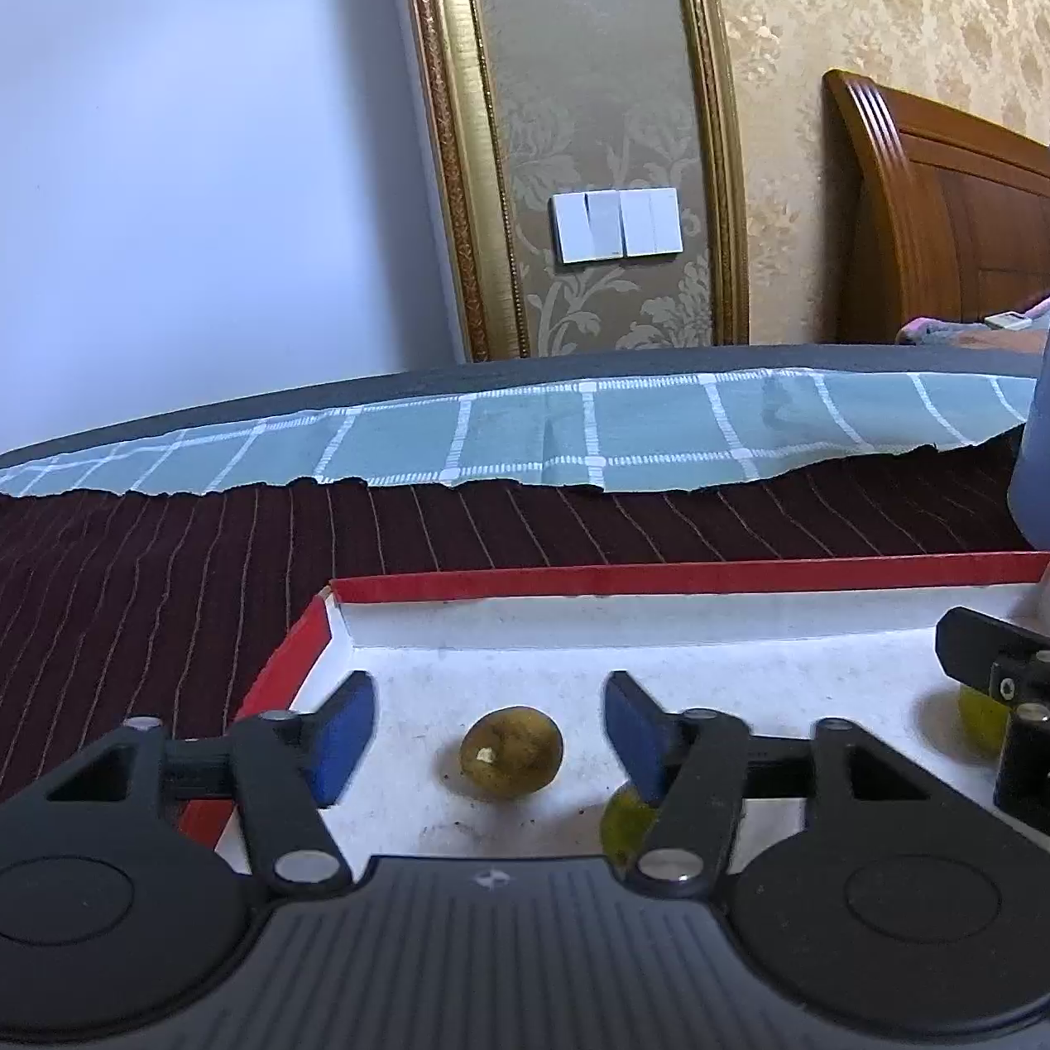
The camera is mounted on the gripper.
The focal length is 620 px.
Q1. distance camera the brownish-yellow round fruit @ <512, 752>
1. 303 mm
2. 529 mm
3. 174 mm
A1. 3

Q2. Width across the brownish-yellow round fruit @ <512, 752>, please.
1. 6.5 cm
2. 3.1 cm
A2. 2

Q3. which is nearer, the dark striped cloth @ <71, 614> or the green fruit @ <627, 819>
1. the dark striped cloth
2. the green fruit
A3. 2

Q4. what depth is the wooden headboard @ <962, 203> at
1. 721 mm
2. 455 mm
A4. 1

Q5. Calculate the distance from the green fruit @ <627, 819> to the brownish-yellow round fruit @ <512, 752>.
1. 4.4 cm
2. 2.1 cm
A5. 1

